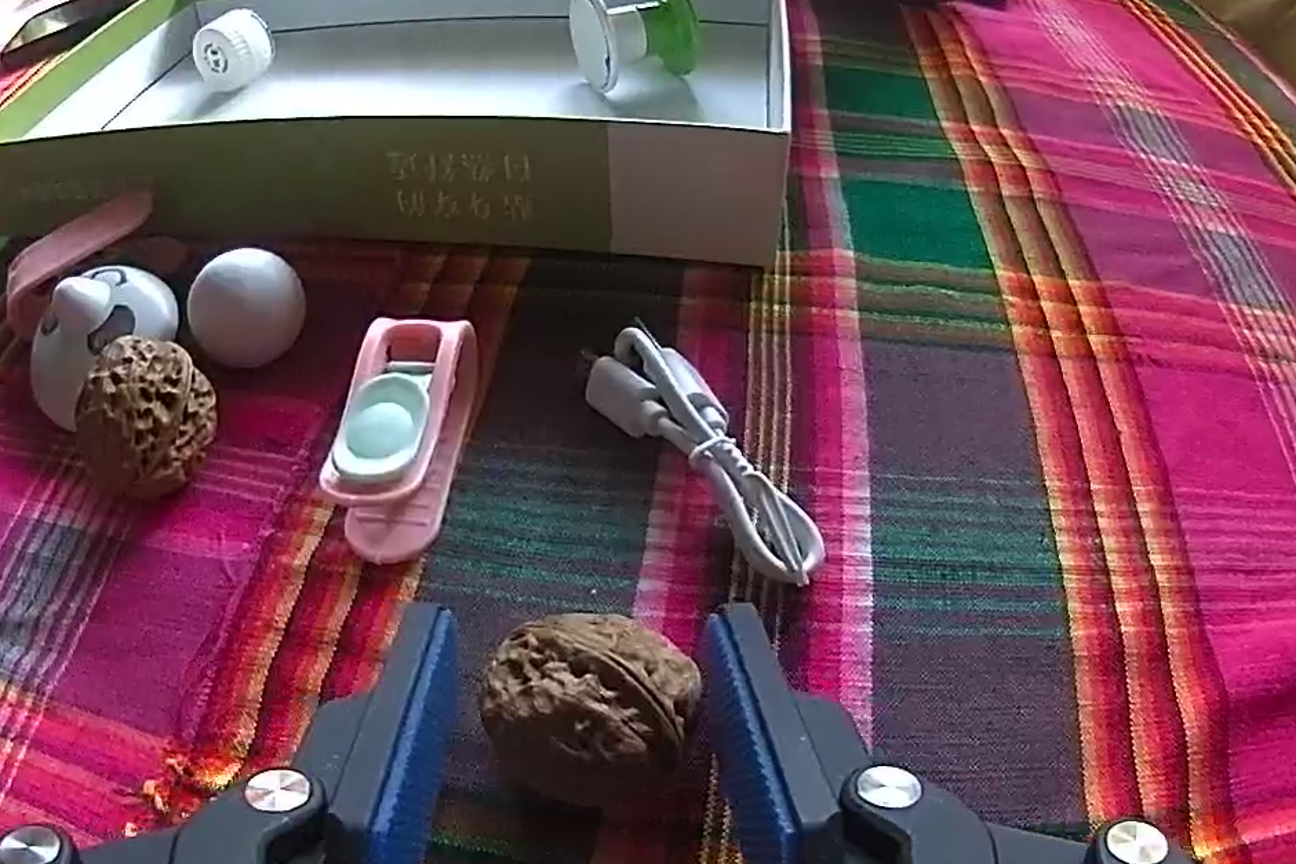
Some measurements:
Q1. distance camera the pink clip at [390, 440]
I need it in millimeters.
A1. 133

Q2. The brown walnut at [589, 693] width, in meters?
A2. 0.029

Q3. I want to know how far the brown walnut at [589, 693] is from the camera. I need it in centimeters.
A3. 10.2

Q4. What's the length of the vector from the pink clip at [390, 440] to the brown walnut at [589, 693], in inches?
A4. 2.1

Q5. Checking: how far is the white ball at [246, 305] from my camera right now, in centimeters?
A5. 16.7

